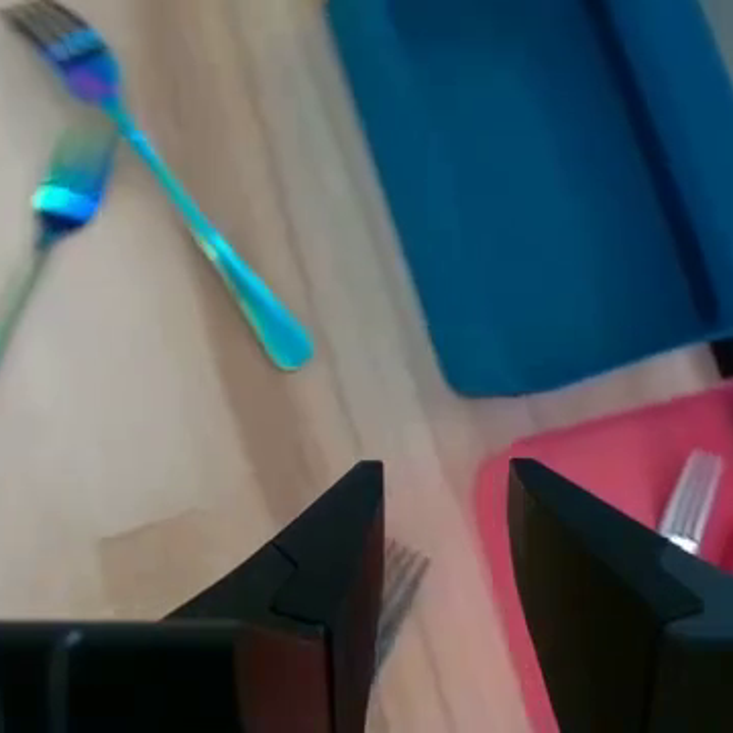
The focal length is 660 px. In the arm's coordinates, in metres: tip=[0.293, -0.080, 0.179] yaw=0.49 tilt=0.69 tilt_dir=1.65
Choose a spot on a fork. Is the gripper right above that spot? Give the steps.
Fork: pixel (66, 200)
Spot straight below the gripper: (277, 522)
Offset right in the image ≈ -0.097 m
Offset up in the image ≈ 0.129 m
Image right, in the arm's axes = (cos(yaw), sin(yaw)) = (cos(0.49), sin(0.49)) = (0.882, 0.471)
Image up, in the arm's axes = (-sin(yaw), cos(yaw)) = (-0.471, 0.882)
Move = offset right × image right + offset up × image up = -0.097 × (0.882, 0.471) + 0.129 × (-0.471, 0.882) = (-0.146, 0.068) m
New position = tip + move = (0.293, -0.080) + (-0.146, 0.068) = (0.147, -0.012) m
Length of the move = √((-0.146)² + 0.068²) = 0.161 m
Lined up (within 0.02 m)? 0.161 ≥ 0.02, so no
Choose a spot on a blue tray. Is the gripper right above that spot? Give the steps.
Blue tray: pixel (601, 251)
Spot straight below the gripper: (277, 522)
Offset right in the image ≈ 0.173 m
Offset up in the image ≈ 0.150 m
Image right, in the arm's axes = (cos(yaw), sin(yaw)) = (cos(0.49), sin(0.49)) = (0.882, 0.471)
Image up, in the arm's axes = (-sin(yaw), cos(yaw)) = (-0.471, 0.882)
Move = offset right × image right + offset up × image up = 0.173 × (0.882, 0.471) + 0.150 × (-0.471, 0.882) = (0.082, 0.214) m
New position = tip + move = (0.293, -0.080) + (0.082, 0.214) = (0.375, 0.134) m
Length of the move = √(0.082² + 0.214²) = 0.229 m
Lined up (within 0.02 m)? 0.229 ≥ 0.02, so no
